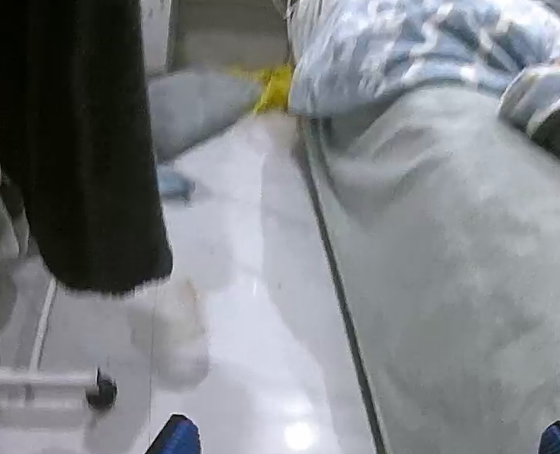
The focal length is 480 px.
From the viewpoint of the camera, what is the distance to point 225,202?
108.1 centimetres

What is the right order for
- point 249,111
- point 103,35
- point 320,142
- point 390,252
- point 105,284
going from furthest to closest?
point 249,111
point 320,142
point 390,252
point 105,284
point 103,35

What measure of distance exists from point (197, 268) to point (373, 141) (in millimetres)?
411

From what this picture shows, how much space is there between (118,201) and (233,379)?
41.6 centimetres

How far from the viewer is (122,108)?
360mm

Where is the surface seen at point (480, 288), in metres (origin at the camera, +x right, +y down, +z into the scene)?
(0.182, 0.054, 0.401)

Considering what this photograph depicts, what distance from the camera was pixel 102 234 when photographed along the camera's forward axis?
1.320 ft

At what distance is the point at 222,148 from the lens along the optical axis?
49.88 inches

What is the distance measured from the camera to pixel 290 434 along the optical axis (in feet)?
2.119

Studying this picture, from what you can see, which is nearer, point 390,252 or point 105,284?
point 105,284

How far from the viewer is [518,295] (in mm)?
357

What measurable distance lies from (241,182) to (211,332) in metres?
0.462

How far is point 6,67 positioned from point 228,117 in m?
1.055

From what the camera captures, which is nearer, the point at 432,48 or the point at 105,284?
the point at 105,284

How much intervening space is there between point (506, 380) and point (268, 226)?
72.9 cm

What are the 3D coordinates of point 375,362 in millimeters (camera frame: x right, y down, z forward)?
(126, 180, 603)

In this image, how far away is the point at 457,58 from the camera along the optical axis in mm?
644

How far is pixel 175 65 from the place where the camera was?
159.8cm

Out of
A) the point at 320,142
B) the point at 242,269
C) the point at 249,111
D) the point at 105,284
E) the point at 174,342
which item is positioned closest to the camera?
the point at 105,284

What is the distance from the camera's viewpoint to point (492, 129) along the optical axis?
51.6 cm

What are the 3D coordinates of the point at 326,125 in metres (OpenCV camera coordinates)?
(0.093, -0.216, 0.991)

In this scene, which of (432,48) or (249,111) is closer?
(432,48)

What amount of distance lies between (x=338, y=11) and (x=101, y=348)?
2.553 ft
